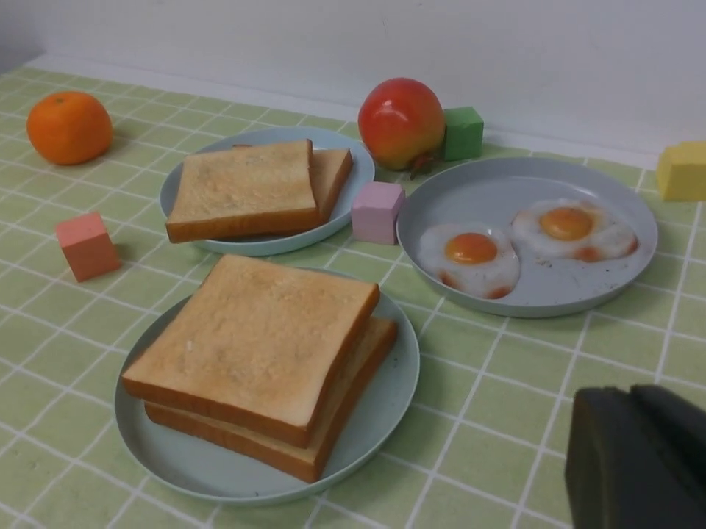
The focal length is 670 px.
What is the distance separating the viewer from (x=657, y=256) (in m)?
0.484

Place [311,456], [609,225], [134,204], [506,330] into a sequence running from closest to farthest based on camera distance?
1. [311,456]
2. [506,330]
3. [609,225]
4. [134,204]

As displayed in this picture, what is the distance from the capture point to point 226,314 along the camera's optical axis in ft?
1.356

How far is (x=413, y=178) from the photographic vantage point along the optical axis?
59.3cm

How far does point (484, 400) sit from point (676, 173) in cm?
25.8

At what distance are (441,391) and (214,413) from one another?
136 mm

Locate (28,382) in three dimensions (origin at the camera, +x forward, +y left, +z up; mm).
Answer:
(445, 216, -79)

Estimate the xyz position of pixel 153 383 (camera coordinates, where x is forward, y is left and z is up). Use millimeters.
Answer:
(376, 113, -67)

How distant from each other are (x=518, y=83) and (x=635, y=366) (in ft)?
1.013

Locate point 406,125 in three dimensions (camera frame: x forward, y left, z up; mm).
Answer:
(557, -44, 116)

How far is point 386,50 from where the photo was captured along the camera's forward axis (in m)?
0.661

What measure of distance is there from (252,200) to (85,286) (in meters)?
0.145

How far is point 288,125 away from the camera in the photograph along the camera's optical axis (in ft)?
2.291

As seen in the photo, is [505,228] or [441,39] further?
[441,39]

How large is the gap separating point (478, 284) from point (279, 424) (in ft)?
0.609

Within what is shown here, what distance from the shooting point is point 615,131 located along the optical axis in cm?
59.6

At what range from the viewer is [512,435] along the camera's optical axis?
377 millimetres

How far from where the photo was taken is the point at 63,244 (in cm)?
50.5

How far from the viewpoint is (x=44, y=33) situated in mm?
901

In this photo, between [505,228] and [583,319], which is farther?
[505,228]

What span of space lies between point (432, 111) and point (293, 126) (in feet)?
0.607

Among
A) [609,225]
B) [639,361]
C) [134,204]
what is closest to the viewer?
[639,361]

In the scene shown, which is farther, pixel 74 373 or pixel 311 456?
pixel 74 373
